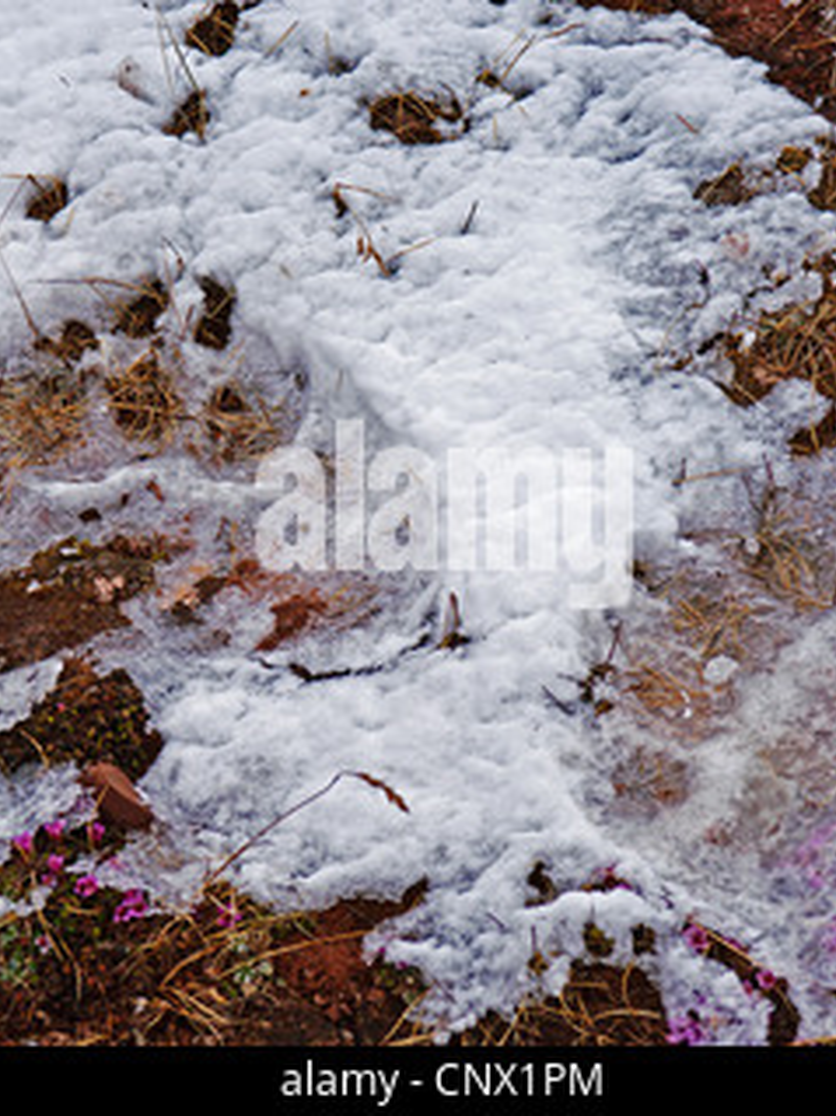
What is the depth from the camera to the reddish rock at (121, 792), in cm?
305.3
